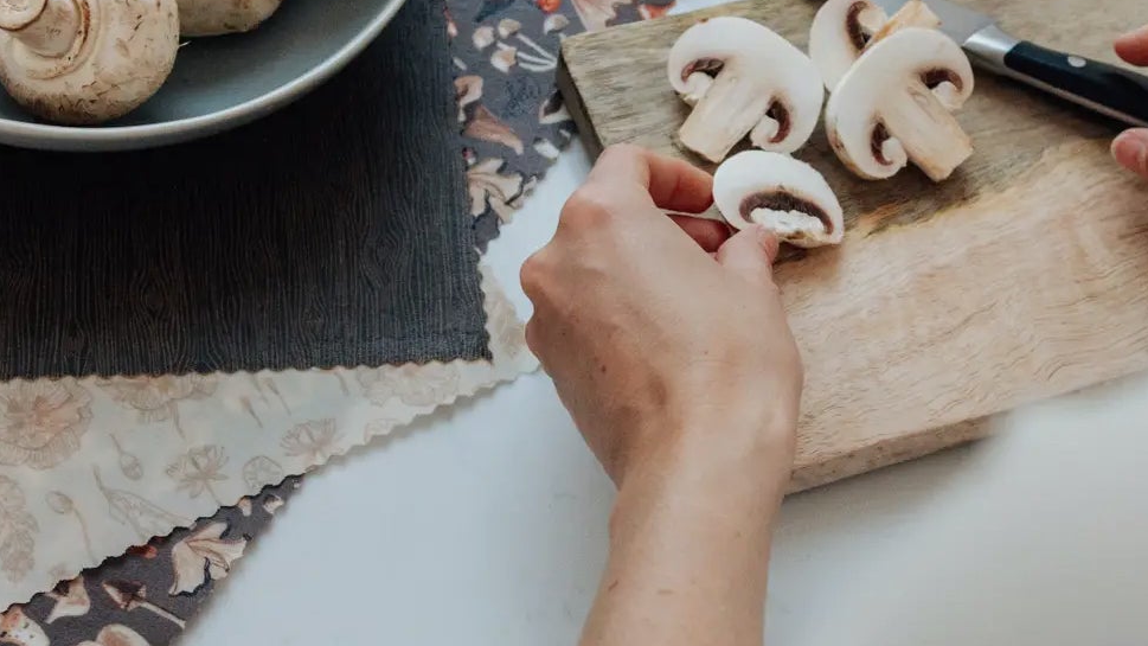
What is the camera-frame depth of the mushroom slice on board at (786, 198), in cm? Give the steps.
Opposite edges: (712, 177), (843, 215)
Actual size across the view ≈ 5.7 cm
Size in pixels = √((843 - 712)² + (215 - 177)²) = 136 px
Focal length ≈ 1770 px
Depth = focal length · actual size / size in pixels = 1770 · 5.7 / 136 = 74.2 cm
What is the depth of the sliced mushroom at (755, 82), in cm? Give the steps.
Opposite edges: (669, 82), (823, 82)
Actual size across the view ≈ 6.7 cm
Size in pixels = 823 - 669 = 154 px
Depth = focal length · actual size / size in pixels = 1770 · 6.7 / 154 = 77.0 cm
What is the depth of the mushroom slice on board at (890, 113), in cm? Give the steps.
Opposite edges: (933, 29), (933, 181)
Actual size across the view ≈ 6.6 cm
Size in pixels = 181 - 29 = 152 px
Depth = focal length · actual size / size in pixels = 1770 · 6.6 / 152 = 76.9 cm
